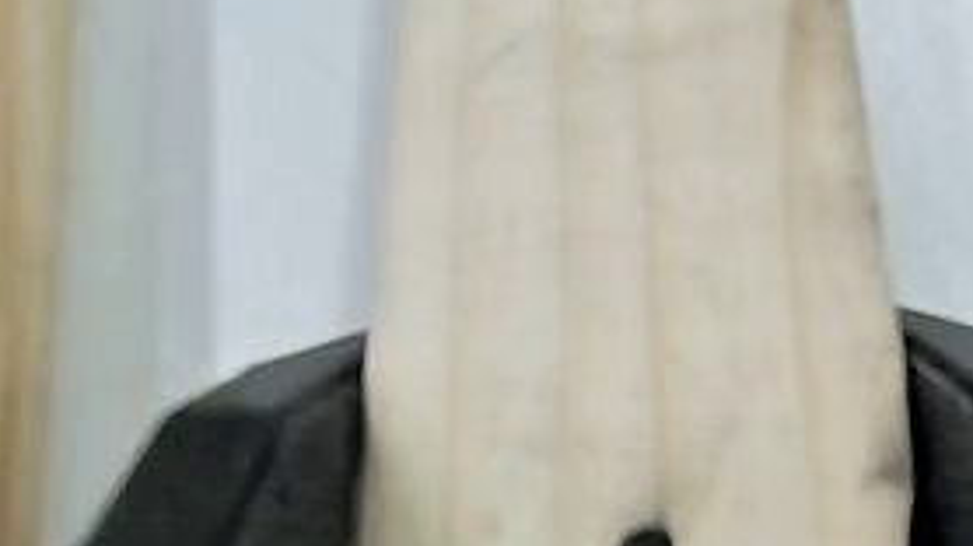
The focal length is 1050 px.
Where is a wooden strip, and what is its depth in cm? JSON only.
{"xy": [631, 337], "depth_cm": 8.3}
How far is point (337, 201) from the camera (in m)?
0.11
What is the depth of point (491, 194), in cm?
8.9
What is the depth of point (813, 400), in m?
0.08
